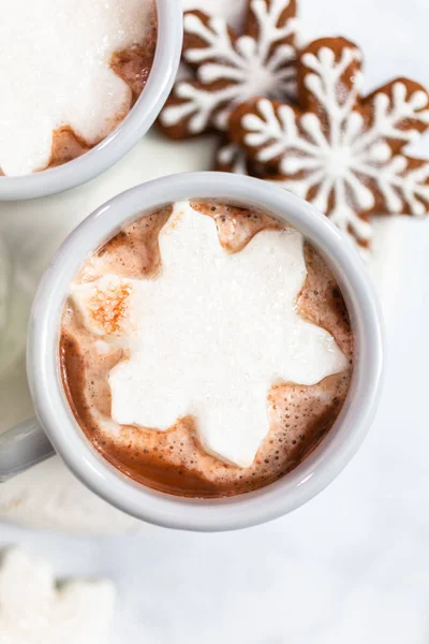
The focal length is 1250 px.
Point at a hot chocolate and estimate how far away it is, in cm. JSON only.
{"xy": [206, 349], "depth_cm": 30.4}
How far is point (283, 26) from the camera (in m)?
0.35
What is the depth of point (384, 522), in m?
0.39
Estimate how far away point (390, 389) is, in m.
0.38
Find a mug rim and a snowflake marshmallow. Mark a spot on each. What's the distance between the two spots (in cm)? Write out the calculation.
Mug rim: at (197, 507), depth ≈ 30.5 cm
Snowflake marshmallow: at (217, 335), depth ≈ 30.4 cm
Difference in the image plane ≈ 4.2 cm
Depth difference = 30.5 - 30.4 = 0.1 cm
Total distance = √(difference in the image plane² + depth difference²) = √(4.2² + 0.1²) = 4.2 cm
